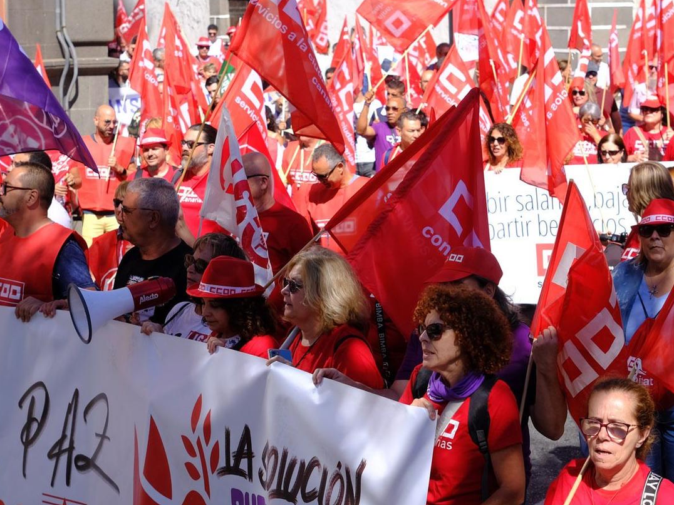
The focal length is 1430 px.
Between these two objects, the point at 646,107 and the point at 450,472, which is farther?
the point at 646,107

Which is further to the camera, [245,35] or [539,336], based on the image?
[245,35]

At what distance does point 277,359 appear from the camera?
434 cm

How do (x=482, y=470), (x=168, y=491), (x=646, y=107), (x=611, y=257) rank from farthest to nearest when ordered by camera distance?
(x=646, y=107) → (x=611, y=257) → (x=168, y=491) → (x=482, y=470)

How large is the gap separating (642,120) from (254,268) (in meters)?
6.99

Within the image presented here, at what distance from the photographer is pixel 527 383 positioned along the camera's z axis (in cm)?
431

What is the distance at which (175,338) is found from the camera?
4.68 metres

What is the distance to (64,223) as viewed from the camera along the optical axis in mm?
9098

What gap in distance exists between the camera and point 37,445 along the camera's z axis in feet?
17.0

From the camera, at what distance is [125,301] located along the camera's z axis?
482cm

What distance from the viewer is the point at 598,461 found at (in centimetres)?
366

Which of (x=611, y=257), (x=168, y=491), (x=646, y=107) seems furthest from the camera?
(x=646, y=107)

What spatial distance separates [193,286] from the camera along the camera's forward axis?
486 cm

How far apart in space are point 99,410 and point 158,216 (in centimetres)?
99

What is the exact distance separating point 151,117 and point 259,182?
14.7ft

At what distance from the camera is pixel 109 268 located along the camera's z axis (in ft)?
23.8

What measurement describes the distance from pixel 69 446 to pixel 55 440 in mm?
72

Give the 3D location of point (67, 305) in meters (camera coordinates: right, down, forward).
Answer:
(-0.98, 0.19, 5.18)

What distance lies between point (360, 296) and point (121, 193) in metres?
1.74

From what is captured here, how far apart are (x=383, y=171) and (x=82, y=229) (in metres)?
5.49

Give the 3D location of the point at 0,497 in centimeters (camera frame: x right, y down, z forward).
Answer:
(-125, 91, 530)

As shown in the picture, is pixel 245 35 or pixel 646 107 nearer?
pixel 245 35

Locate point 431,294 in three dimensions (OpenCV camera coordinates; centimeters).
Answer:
(27, 12, 406)
